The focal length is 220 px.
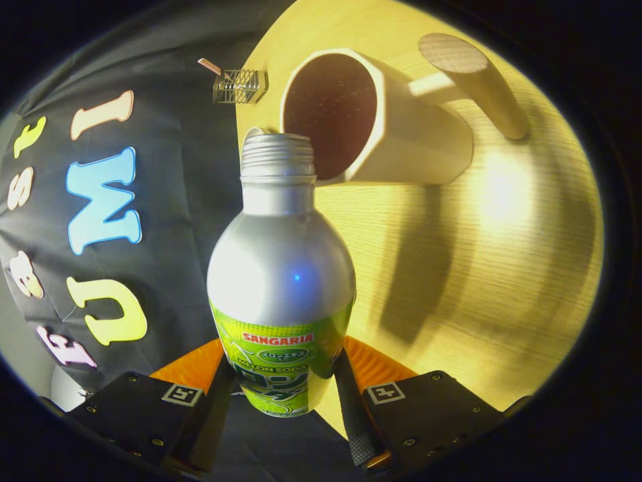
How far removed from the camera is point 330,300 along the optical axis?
3.09 inches

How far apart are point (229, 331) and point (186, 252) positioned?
2.014 feet

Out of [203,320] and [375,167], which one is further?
[203,320]

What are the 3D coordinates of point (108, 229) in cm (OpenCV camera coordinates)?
(-63.5, -5.0, 43.1)

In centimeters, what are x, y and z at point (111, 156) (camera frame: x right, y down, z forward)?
(-64.2, -32.9, 39.9)

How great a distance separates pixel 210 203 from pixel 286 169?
62.1cm

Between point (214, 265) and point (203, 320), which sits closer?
point (214, 265)

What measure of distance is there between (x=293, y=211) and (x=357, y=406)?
0.307 feet

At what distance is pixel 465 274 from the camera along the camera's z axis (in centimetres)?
15.4

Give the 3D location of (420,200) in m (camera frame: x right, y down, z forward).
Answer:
(0.089, -0.041, 0.178)

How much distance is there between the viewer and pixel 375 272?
0.237 m

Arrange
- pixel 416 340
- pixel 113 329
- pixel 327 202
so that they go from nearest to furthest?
pixel 416 340
pixel 327 202
pixel 113 329

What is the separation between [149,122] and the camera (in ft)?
1.462

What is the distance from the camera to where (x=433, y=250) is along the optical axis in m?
0.178

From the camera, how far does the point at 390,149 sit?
0.084m

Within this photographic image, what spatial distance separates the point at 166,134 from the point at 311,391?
790mm

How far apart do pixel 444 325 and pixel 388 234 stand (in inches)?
4.67

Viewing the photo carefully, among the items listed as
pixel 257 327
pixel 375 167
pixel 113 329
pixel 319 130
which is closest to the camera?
pixel 257 327

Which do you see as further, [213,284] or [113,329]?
[113,329]

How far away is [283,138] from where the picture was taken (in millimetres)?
72

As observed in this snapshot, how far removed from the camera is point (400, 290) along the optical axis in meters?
0.211

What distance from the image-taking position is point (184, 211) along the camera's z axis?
1.832 feet

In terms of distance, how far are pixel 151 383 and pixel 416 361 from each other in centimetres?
24.5
